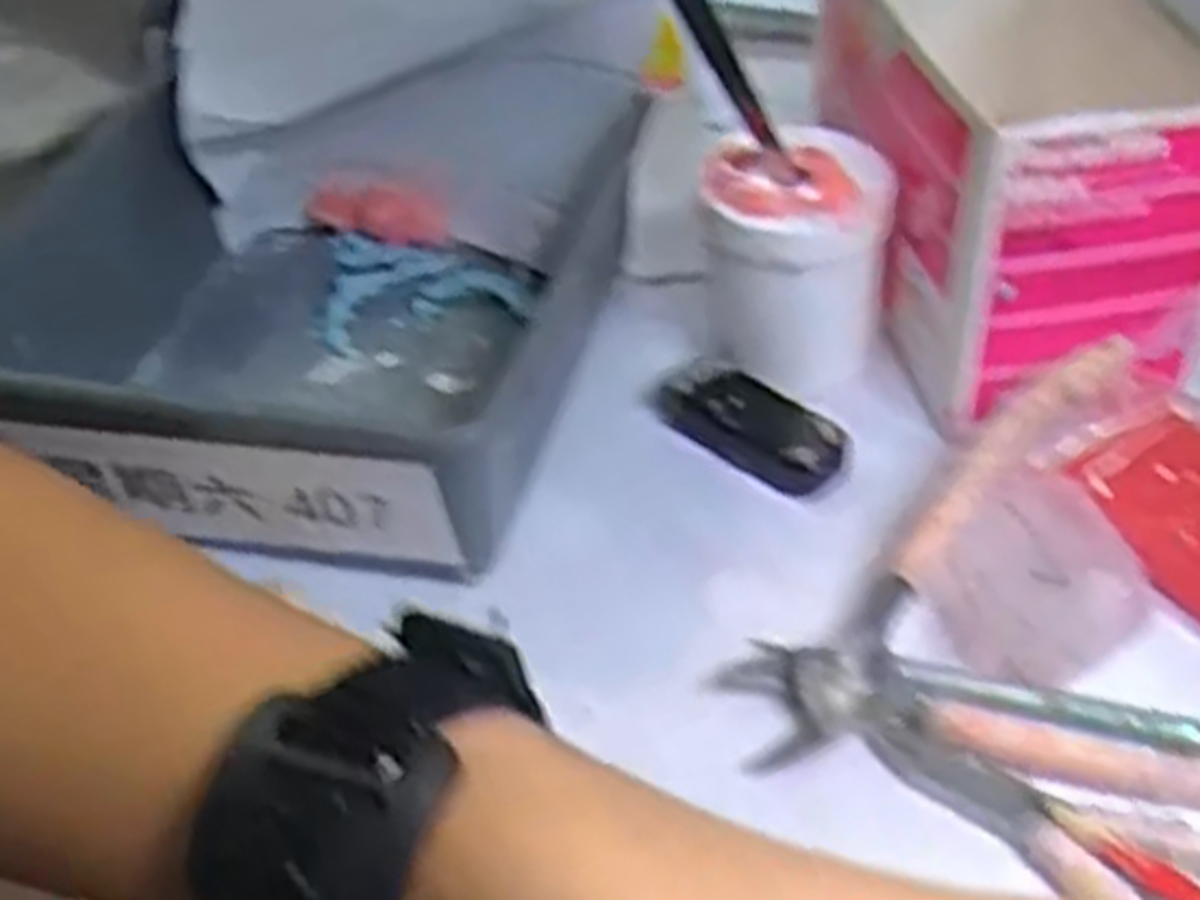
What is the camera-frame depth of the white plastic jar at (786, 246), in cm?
44.9
